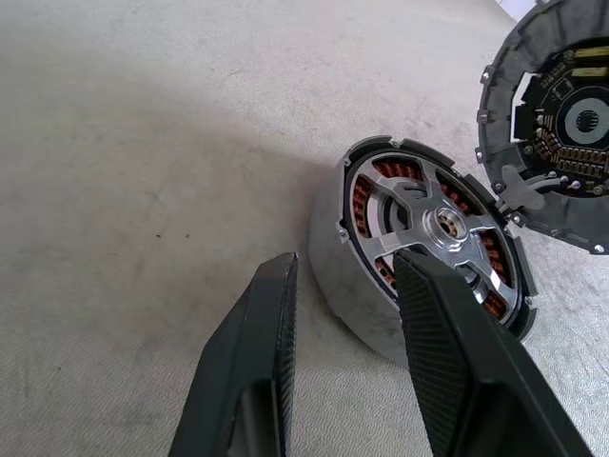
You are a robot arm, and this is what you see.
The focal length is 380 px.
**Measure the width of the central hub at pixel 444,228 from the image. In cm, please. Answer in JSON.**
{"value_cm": 1.8}

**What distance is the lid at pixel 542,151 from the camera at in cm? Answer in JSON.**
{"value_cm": 14.1}

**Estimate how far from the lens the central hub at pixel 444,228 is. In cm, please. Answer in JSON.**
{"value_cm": 14.4}

